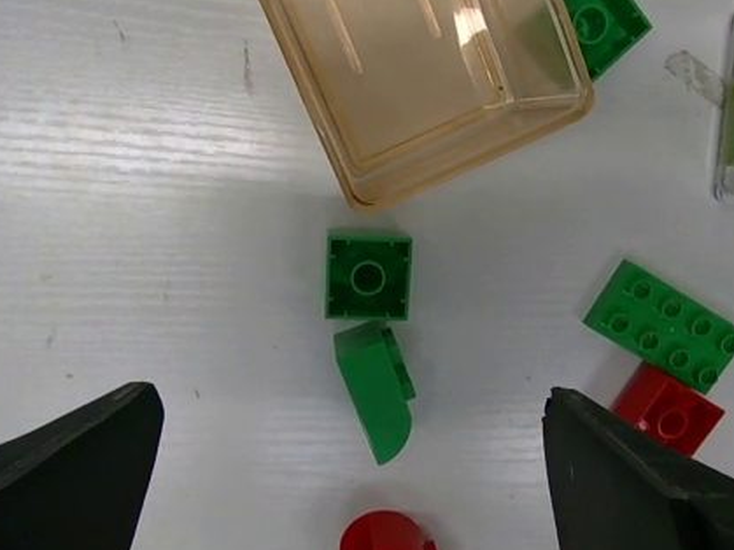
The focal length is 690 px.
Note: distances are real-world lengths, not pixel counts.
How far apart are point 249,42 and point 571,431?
0.194m

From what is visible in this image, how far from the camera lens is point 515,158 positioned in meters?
0.274

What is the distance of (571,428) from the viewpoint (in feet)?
0.398

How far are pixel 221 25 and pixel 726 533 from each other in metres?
0.239

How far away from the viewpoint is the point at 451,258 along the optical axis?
28.0 centimetres

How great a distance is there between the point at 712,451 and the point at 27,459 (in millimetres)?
299

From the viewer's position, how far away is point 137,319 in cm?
27.5

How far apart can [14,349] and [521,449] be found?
216 mm

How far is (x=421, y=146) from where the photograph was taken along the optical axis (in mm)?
269

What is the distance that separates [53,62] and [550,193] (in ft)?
0.636

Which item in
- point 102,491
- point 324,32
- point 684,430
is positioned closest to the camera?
point 102,491

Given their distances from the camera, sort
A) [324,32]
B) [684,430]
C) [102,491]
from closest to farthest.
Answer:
[102,491] → [324,32] → [684,430]

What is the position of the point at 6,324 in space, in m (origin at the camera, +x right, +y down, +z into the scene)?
(-0.143, 0.020, 0.271)

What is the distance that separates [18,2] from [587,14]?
0.201m

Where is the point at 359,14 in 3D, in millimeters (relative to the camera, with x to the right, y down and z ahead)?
(-3, -95, 258)

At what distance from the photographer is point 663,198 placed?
0.282 meters

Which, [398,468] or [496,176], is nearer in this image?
[496,176]

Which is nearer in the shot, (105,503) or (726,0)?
(105,503)

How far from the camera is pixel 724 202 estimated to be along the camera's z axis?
281 millimetres

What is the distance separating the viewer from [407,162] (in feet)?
0.886

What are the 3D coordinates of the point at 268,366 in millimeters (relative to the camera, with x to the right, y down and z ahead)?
(-40, 38, 283)

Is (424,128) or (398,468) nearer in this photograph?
(424,128)

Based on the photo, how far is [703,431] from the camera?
0.281 meters
